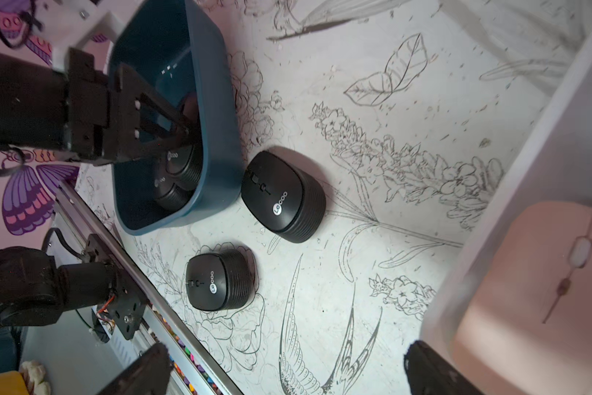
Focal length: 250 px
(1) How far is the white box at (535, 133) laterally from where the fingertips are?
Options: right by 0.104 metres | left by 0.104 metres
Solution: right by 0.104 metres
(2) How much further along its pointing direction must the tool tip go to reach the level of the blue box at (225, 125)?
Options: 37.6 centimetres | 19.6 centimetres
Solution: 19.6 centimetres
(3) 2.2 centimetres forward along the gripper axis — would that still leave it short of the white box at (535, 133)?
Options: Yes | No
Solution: Yes
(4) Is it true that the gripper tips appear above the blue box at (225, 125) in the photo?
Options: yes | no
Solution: no
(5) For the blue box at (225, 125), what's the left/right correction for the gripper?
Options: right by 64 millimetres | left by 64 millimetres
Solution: left by 64 millimetres
